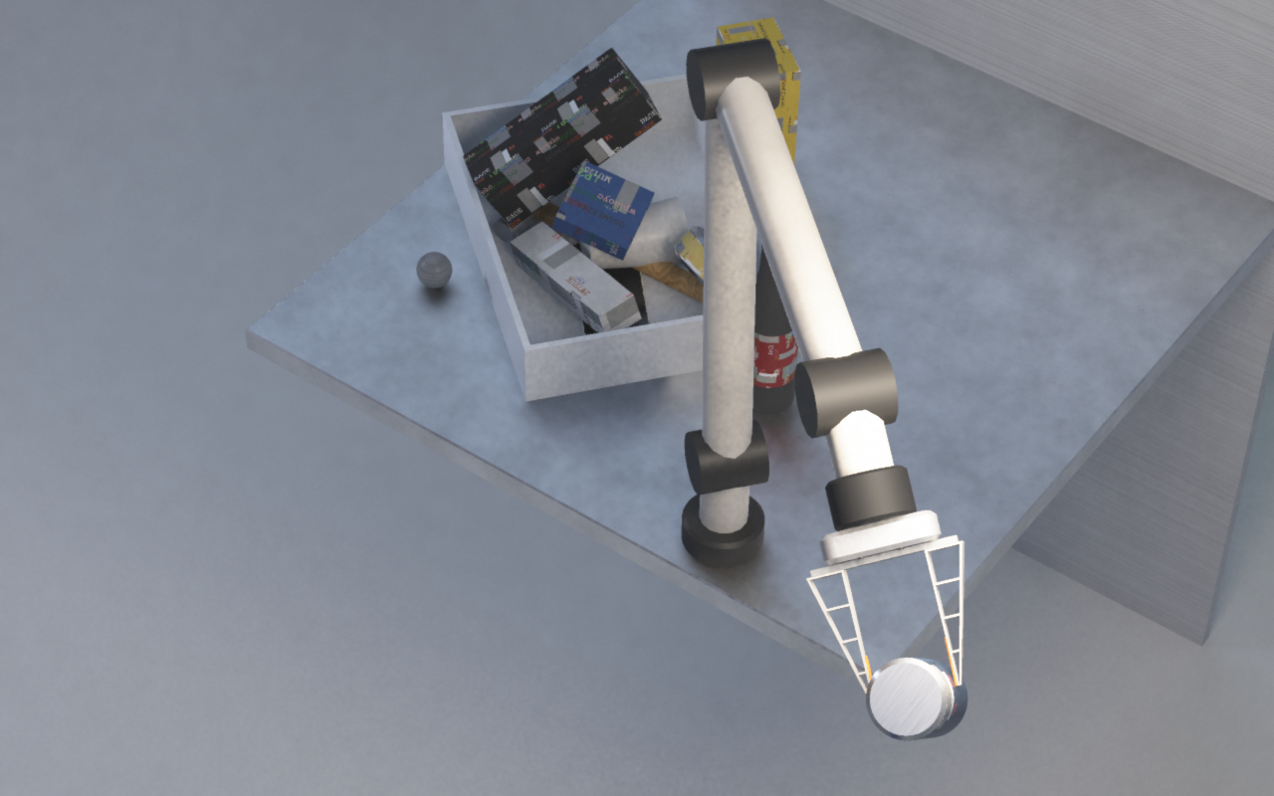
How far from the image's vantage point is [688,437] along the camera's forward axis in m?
3.022

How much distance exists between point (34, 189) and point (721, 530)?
190.3cm

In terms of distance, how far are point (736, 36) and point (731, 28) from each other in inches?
0.60

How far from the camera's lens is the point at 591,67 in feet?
11.088

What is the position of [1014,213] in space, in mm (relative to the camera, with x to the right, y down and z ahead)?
(430, -210, 3473)

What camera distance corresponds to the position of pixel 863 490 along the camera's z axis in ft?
8.161

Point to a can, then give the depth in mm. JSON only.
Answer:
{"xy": [916, 698], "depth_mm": 2435}

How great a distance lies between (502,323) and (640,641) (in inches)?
32.31

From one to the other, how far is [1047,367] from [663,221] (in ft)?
1.468

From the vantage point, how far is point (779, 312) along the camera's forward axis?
3.139m

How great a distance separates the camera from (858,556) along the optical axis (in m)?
2.505

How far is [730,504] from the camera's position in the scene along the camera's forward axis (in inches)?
119.78

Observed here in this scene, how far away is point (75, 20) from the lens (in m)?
4.917

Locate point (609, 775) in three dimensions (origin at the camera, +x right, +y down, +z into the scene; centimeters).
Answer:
(-3.5, 47.7, 385.6)

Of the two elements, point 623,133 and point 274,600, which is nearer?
point 623,133

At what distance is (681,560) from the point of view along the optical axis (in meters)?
3.092

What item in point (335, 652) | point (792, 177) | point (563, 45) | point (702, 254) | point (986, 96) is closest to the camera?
point (792, 177)

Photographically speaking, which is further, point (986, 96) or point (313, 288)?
point (986, 96)
